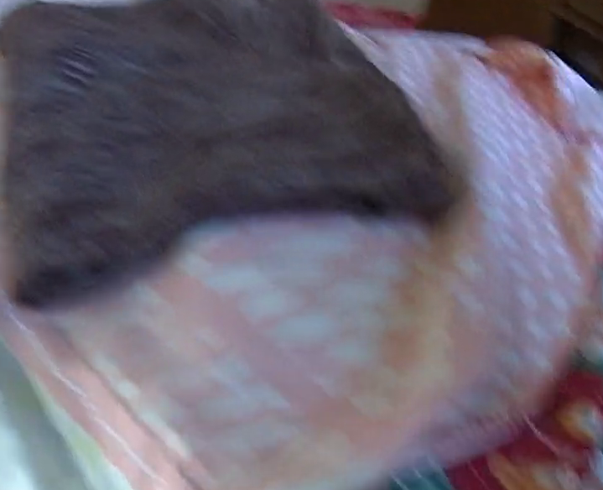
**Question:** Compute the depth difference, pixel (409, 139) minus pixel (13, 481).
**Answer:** 5.4 inches

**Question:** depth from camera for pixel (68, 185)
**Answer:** 8.2 inches

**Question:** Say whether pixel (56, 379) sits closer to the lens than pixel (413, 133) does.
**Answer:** yes

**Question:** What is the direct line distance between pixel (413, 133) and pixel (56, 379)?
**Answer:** 8.2 inches

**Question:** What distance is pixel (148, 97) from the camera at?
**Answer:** 9.6 inches

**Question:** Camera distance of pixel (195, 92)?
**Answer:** 9.7 inches

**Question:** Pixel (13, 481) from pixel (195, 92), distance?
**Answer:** 7.6 inches

